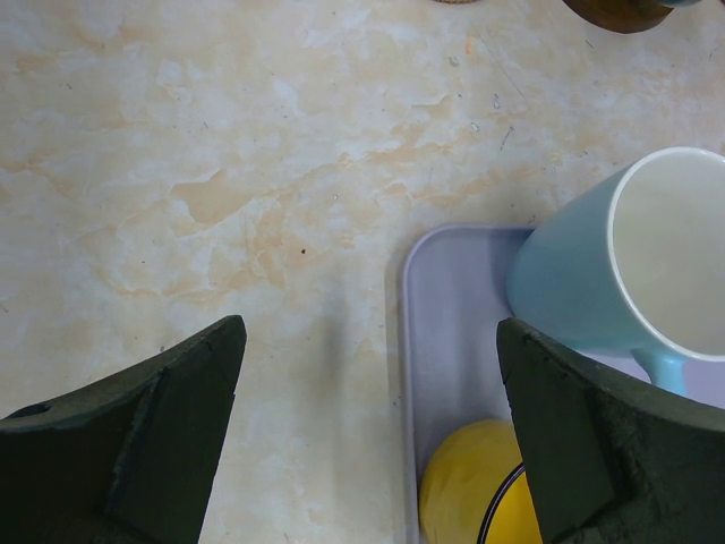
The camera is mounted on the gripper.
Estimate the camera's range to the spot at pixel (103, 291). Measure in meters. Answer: Around 0.224 meters.
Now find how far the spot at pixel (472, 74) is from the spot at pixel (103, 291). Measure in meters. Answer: roughly 0.254 meters
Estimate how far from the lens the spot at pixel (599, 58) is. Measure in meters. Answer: Roughly 0.308 meters.
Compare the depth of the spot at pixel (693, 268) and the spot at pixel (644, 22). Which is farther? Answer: The spot at pixel (644, 22) lies farther out.
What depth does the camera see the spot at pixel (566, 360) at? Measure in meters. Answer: The spot at pixel (566, 360) sits about 0.102 meters away.
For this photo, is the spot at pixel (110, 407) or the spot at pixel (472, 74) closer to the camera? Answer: Closer: the spot at pixel (110, 407)
